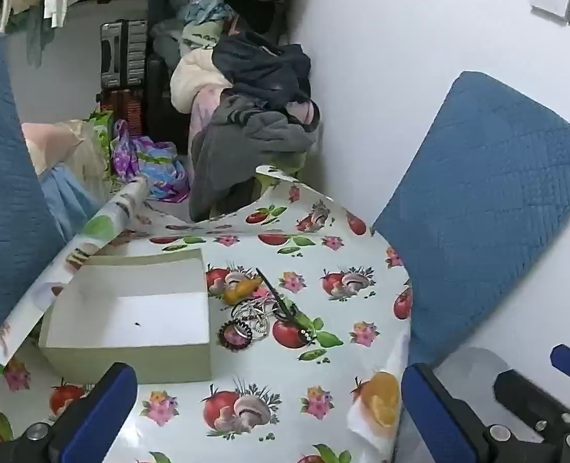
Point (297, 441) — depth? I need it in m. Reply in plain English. From the viewpoint of this photo, point (297, 441) is 0.389 m away.
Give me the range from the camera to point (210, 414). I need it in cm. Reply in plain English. From where the picture was taken, point (210, 414) is about 38.5 cm away.
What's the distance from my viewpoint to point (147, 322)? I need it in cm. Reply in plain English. Measured from the camera, point (147, 322) is 48.0 cm away.
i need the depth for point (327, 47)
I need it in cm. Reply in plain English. From where the picture was taken, point (327, 47) is about 112.1 cm away.
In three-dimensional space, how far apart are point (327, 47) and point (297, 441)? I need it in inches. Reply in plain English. The straight-line distance between point (327, 47) and point (297, 441) is 51.3 in.
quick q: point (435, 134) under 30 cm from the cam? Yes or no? No
